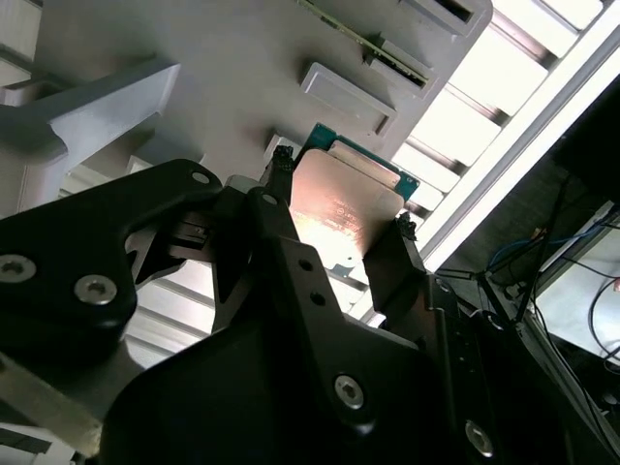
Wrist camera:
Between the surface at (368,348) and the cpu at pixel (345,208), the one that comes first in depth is the surface at (368,348).
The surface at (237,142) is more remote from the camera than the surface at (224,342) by 17.8 centimetres.
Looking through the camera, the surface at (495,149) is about 25.4 centimetres away.
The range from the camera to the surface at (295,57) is 22.1 centimetres.
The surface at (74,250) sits 6.8 centimetres from the camera.
